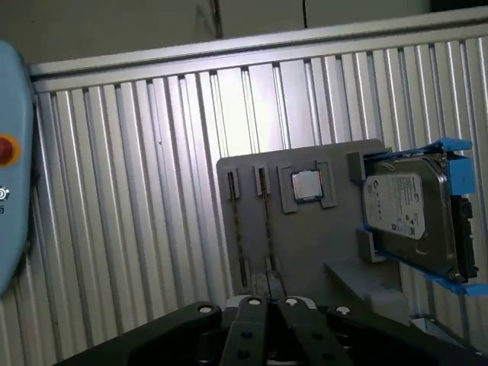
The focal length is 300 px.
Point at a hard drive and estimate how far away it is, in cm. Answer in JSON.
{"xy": [417, 217], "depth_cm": 26.0}
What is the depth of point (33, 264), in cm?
37.1
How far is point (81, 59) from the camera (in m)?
0.364
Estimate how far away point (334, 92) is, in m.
0.373
